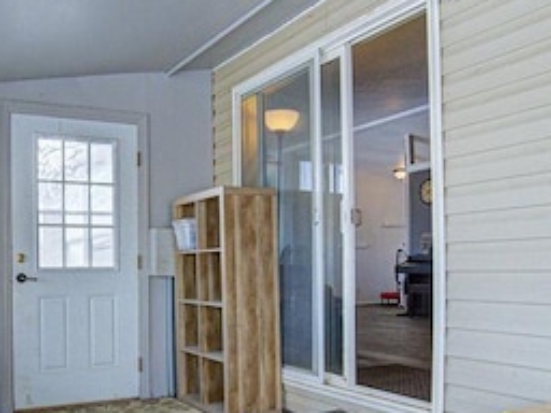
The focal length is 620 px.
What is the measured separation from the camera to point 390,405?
10.9 ft

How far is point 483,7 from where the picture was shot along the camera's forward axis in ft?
9.76

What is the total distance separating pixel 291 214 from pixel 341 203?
19.8 inches

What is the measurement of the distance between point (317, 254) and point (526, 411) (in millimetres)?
1794

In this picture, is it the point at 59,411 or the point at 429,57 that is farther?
the point at 59,411

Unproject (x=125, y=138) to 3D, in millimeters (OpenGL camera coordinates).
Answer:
(-1179, 514, -4796)

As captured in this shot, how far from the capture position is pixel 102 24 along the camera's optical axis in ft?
11.8

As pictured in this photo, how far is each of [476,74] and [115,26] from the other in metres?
2.02

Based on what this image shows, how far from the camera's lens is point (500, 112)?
2.85 metres

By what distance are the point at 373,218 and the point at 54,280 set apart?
5.32 m

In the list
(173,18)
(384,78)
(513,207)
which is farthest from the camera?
(384,78)

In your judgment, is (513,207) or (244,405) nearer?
(513,207)

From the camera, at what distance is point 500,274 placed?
9.16 ft

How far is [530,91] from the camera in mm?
2743

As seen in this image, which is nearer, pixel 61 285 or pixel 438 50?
pixel 438 50

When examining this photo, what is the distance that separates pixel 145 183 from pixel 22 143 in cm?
95

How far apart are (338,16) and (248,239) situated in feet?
4.83

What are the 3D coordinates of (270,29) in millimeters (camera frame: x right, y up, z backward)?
(-60, 1180, -4354)

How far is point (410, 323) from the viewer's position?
23.2 feet

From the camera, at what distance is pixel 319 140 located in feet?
13.0

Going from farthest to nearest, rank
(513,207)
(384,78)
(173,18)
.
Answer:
(384,78) → (173,18) → (513,207)

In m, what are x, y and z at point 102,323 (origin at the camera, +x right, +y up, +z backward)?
(-1.32, -0.89, -4.50)

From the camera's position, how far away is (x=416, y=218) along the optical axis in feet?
29.0
